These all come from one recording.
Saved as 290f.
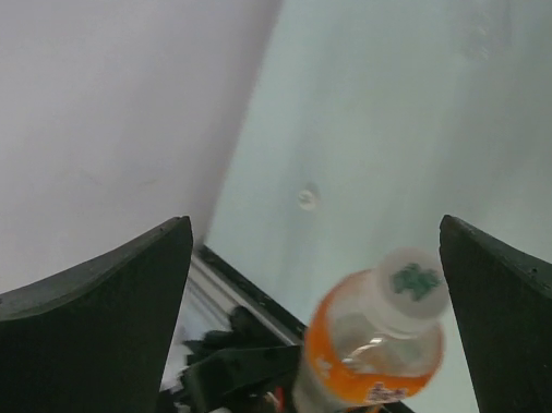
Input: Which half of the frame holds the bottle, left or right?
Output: right
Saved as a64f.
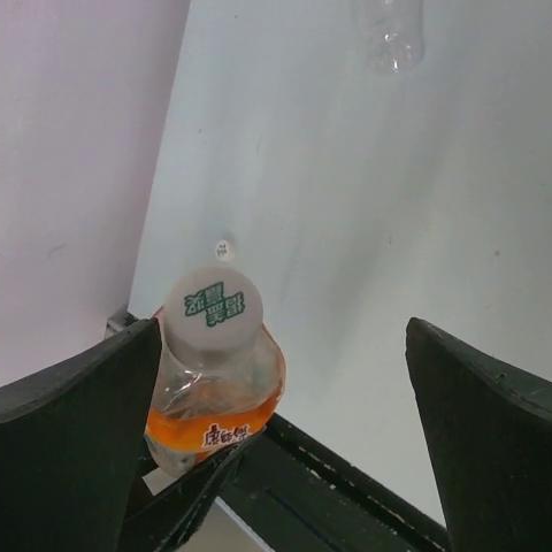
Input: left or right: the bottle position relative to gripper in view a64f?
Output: right
